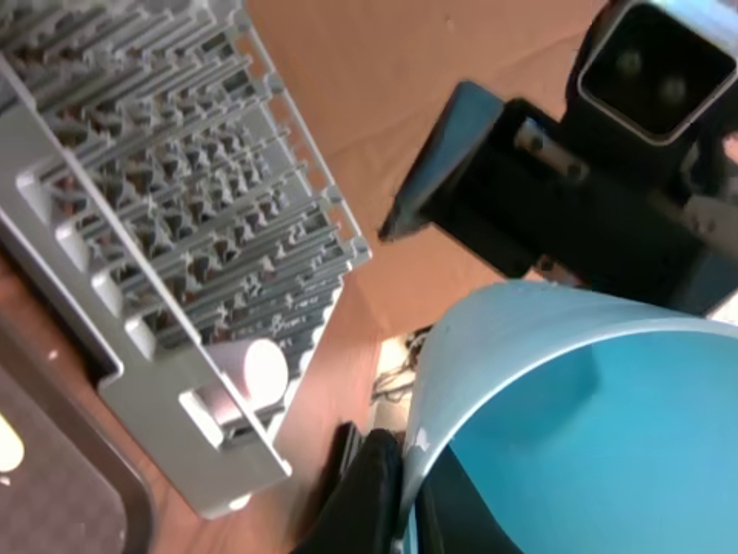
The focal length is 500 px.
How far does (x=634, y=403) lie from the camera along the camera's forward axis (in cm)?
13.1

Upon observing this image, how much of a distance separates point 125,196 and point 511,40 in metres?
0.63

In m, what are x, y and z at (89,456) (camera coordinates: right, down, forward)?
(-0.204, 0.131, 0.376)

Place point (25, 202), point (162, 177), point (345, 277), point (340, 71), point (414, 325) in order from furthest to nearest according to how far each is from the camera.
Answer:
point (414, 325) > point (345, 277) > point (340, 71) > point (162, 177) > point (25, 202)

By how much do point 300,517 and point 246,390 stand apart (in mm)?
249

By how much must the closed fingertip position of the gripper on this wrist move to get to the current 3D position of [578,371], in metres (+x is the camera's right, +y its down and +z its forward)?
(0.055, -0.007, 0.043)

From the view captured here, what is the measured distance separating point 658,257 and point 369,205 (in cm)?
78.1

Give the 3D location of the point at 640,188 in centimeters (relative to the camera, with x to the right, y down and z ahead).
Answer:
(11.2, -3.7, 19.9)

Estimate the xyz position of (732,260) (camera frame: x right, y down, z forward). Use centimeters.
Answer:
(13.6, -0.6, 17.8)

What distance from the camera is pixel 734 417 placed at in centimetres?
10.7

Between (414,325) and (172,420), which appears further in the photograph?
(414,325)

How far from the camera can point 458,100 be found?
0.19 m

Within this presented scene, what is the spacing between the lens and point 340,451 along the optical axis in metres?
0.72

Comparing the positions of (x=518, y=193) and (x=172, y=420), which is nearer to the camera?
(x=518, y=193)

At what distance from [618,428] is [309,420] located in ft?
1.92

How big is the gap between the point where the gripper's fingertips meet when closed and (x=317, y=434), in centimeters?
62.5

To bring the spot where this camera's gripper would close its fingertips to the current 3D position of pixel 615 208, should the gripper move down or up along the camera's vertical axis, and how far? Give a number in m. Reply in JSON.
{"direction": "up", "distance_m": 0.062}

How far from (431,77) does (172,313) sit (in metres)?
0.64

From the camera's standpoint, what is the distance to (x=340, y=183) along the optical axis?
0.95 metres

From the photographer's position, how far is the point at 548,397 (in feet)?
0.47

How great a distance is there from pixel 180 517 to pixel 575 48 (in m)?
0.84

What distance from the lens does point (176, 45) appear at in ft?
1.89

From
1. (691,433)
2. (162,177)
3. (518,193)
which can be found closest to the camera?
(691,433)

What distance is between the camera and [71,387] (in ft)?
1.27

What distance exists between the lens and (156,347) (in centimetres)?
39.6

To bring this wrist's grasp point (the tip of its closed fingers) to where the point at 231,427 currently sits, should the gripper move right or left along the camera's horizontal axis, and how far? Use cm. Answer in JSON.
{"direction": "left", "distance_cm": 11.8}

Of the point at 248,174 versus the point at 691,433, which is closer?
the point at 691,433
